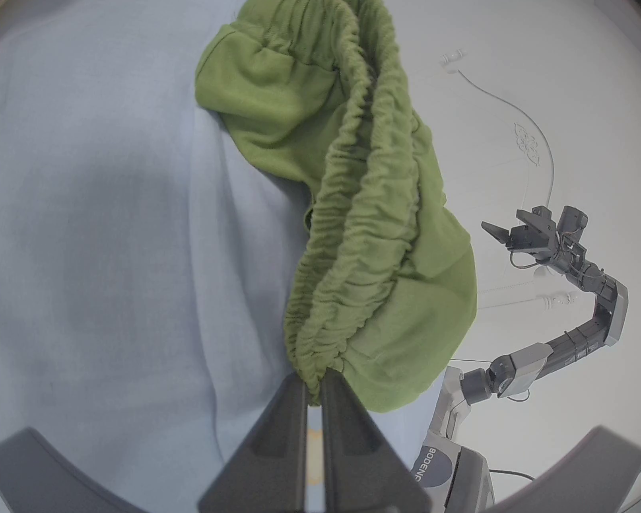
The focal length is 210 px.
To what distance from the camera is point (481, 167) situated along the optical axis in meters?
0.772

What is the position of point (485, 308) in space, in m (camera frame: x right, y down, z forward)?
(0.734, 0.220, 0.753)

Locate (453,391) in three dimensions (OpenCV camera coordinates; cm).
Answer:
(31.6, 31.1, 37.5)

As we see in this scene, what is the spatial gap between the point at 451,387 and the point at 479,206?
2.566 feet

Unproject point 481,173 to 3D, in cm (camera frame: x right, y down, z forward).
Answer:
(74.0, -39.2, 77.5)

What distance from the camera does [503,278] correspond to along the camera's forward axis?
71.4cm

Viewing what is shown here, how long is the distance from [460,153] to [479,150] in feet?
0.318

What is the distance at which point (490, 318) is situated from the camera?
73.2 cm

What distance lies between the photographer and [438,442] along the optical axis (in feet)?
0.719

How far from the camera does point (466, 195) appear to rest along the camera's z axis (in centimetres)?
82.2

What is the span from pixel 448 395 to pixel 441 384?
0.076m

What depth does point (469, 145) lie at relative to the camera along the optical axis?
80.1 cm

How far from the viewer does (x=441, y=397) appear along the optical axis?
36.0 centimetres

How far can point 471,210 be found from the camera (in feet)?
2.660

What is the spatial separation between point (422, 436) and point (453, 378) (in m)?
0.259

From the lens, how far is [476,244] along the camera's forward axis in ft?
2.603
